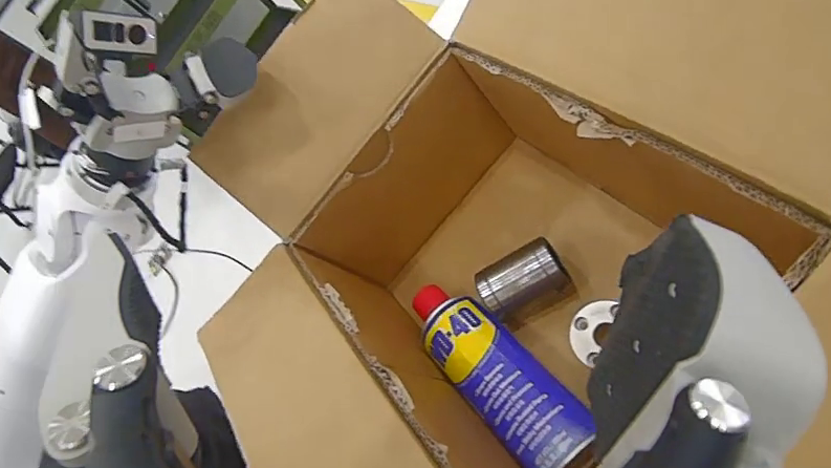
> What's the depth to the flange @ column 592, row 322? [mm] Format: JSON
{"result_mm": 403}
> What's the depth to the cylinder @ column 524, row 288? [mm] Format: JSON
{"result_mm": 428}
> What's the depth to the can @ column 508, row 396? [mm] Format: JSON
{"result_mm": 380}
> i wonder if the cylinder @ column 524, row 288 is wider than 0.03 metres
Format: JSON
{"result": true}
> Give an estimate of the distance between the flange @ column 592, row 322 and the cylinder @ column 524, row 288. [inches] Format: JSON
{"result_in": 2.4}
